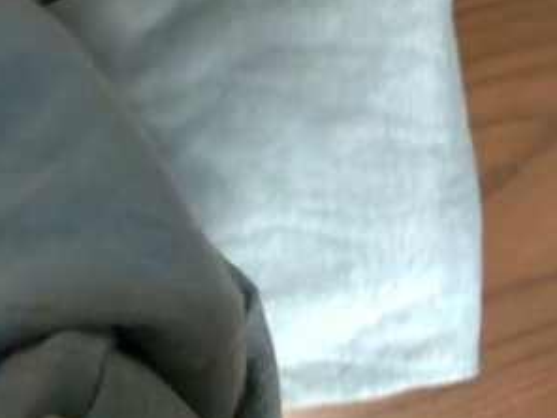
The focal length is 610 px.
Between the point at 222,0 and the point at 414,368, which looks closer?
the point at 222,0

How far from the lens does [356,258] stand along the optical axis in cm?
18.9

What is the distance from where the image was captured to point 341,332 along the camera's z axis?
7.91 inches

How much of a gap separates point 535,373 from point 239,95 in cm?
17.1

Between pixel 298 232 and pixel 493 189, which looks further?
pixel 493 189

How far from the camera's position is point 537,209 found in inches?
9.32

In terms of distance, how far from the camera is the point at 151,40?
0.163 m

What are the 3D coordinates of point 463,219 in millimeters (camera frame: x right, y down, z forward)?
(57, 3, 198)

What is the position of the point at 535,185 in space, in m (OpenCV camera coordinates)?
(0.092, -0.009, 0.234)

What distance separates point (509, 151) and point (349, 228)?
3.07 inches

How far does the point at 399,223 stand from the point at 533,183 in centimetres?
7.3

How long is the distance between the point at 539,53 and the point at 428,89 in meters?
0.063

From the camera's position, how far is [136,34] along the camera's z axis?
16.2 centimetres

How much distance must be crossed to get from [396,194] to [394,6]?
53 mm

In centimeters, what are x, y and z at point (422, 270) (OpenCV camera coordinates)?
(4.4, 1.9, 19.9)

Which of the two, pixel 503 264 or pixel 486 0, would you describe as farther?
pixel 503 264

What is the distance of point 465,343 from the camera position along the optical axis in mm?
220

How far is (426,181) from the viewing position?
0.189m

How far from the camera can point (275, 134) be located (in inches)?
6.76

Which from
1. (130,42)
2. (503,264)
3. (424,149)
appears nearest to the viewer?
(130,42)

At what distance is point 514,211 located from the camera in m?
0.234

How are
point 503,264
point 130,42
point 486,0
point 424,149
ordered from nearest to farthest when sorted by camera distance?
point 130,42, point 424,149, point 486,0, point 503,264
